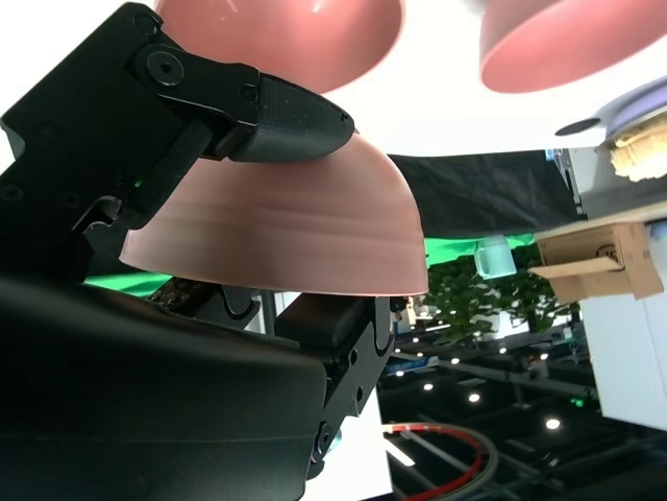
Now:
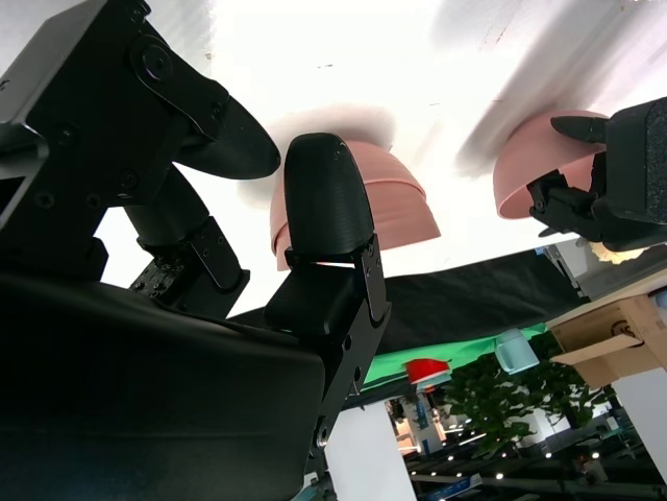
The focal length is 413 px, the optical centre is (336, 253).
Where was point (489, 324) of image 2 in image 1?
[474, 225]
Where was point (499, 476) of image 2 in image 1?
[455, 361]
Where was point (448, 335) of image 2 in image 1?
[429, 231]
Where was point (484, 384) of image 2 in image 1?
[459, 282]
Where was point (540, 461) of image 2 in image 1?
[494, 354]
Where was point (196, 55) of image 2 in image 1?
out of view
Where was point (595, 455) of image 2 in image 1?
[544, 356]
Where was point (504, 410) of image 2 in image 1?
[473, 308]
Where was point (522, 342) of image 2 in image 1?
[504, 250]
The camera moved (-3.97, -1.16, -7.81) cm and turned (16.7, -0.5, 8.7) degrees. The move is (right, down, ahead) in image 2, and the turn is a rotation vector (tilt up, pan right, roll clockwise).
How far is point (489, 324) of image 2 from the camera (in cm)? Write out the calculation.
Same point in image 1: (474, 225)
Lens distortion: small
Corrected for the turn = (474, 225) rotated by (-16.7, 0.5, -8.7) degrees = (484, 325)
Parallax in x = 484 - 489 = -5 px, too small to triangulate
Depth ≈ 92.4 cm
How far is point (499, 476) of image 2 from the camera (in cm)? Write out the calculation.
Same point in image 1: (455, 361)
Lens distortion: small
Corrected for the turn = (455, 361) rotated by (-16.7, 0.5, -8.7) degrees = (501, 481)
Parallax in y = 481 - 476 = 5 px, too small to triangulate
Depth ≈ 505.0 cm
